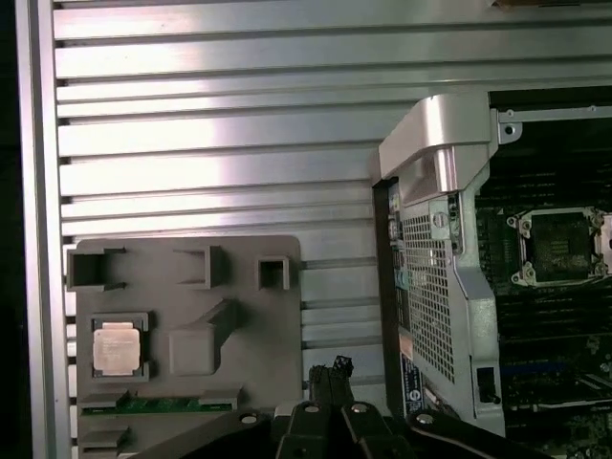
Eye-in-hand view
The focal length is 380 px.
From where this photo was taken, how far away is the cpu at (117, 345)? 13.8 inches
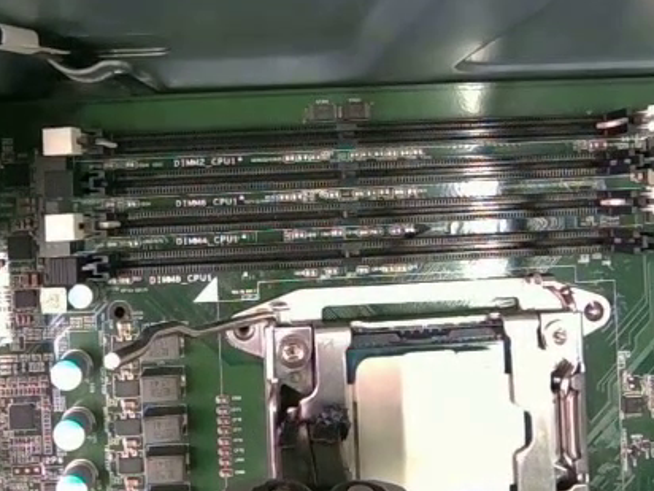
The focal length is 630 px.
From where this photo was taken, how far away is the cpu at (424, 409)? 6.6 inches
